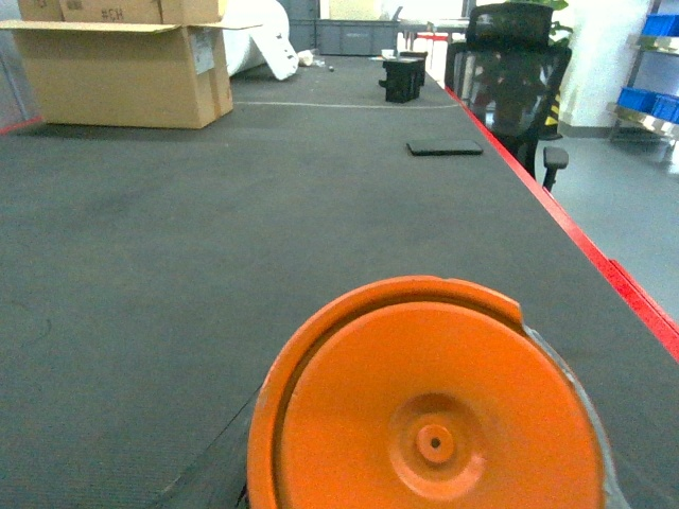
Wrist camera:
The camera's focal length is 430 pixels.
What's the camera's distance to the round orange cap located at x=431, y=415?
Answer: Roughly 7.1 cm
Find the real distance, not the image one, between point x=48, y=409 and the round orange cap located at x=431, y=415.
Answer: Roughly 41.4 cm
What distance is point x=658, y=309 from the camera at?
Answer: Roughly 50.3 cm
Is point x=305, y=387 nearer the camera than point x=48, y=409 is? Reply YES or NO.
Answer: YES
